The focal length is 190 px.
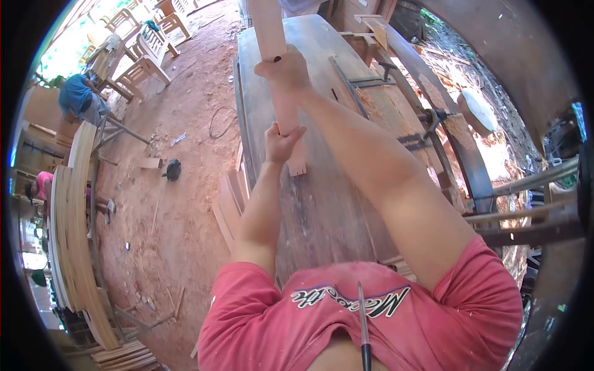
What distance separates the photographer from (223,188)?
1.37m

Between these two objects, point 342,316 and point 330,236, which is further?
point 330,236

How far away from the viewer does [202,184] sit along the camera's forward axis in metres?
1.49

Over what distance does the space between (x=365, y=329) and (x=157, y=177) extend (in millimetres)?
2047

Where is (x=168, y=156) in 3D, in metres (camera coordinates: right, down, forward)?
(-1.346, -0.315, 1.559)

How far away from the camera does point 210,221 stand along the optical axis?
1420mm

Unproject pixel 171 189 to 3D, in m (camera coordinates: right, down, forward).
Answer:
(-1.235, 0.019, 1.498)

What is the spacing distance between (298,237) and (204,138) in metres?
1.46

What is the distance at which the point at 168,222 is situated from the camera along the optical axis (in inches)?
56.15

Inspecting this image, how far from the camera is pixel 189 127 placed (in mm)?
1613

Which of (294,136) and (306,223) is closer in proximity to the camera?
(294,136)

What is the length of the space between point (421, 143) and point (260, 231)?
66.0 cm

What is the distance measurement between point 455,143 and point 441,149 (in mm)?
126

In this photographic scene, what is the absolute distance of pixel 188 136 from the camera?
1591 millimetres

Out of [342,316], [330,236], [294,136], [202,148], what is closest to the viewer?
[342,316]

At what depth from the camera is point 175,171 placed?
150.4 centimetres

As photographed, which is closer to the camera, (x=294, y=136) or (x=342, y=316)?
(x=342, y=316)

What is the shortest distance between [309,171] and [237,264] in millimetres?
406

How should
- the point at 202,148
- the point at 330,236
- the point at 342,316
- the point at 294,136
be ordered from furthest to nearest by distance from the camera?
the point at 202,148
the point at 330,236
the point at 294,136
the point at 342,316

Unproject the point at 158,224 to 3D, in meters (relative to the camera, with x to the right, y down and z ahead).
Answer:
(-1.366, 0.359, 1.411)

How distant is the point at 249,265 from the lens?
0.30 metres

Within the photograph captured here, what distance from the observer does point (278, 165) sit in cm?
47.4

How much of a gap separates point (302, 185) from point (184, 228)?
4.491ft
